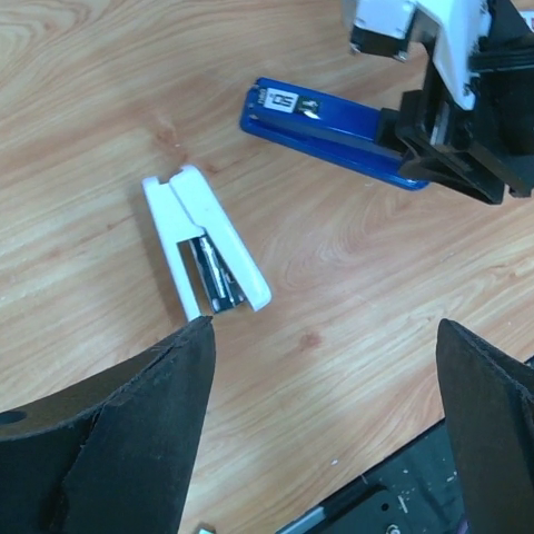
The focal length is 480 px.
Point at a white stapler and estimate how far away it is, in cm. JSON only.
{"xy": [190, 219], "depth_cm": 30.2}
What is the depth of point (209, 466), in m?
0.339
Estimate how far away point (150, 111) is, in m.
0.318
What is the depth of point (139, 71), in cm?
31.5
